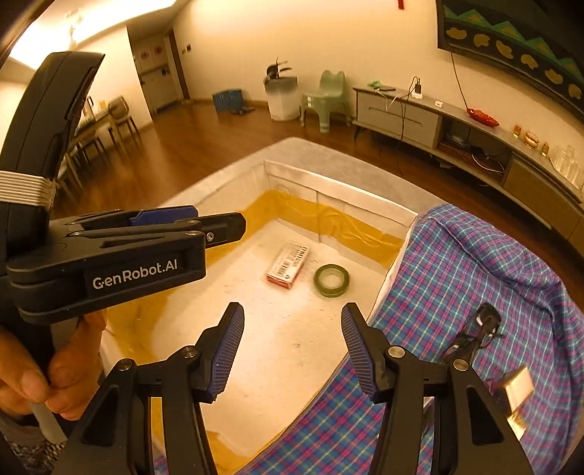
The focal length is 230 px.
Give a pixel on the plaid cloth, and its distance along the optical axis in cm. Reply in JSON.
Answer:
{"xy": [479, 279], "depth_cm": 27.0}

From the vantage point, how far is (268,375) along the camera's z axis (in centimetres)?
22.7

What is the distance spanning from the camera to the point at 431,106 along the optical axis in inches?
39.17

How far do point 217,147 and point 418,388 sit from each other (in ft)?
6.969

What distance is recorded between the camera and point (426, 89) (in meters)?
1.151

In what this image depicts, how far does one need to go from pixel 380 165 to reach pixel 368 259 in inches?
49.85

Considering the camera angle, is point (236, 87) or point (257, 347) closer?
point (257, 347)

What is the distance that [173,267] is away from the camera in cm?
7.7

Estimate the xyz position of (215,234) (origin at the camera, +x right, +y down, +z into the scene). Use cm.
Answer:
(-4.3, -0.2, 12.5)

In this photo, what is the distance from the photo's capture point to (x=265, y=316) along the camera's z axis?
28.2 cm

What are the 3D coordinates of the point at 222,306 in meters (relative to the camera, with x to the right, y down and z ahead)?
(-0.096, 0.094, 0.297)

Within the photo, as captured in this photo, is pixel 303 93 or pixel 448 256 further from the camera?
pixel 303 93

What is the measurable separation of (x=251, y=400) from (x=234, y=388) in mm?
24

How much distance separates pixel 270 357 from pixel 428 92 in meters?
1.771

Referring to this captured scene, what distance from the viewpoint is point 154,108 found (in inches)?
148.88

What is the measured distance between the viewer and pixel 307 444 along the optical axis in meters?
0.166

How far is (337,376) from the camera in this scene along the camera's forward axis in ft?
0.719

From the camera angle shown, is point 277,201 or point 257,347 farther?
point 277,201
